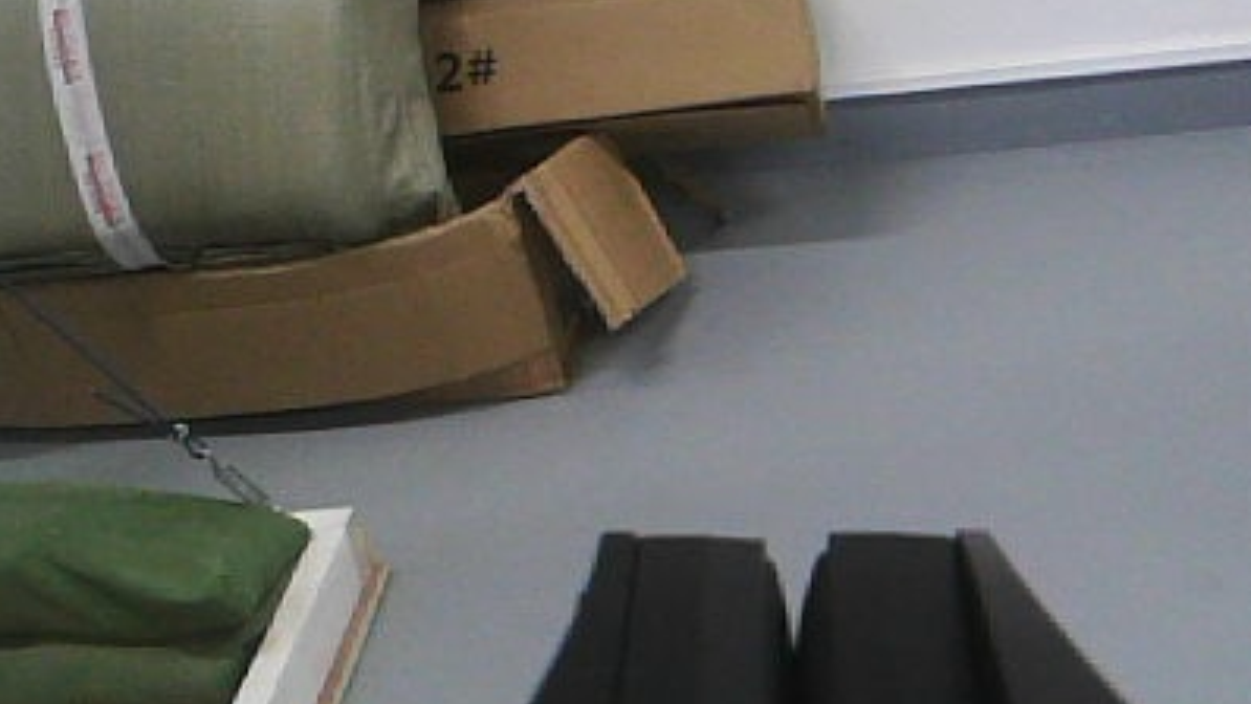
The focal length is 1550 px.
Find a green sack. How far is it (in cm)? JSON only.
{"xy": [1, 567], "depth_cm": 135.2}
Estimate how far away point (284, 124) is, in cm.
165.5
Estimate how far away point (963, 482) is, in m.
1.605
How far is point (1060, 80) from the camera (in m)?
2.224
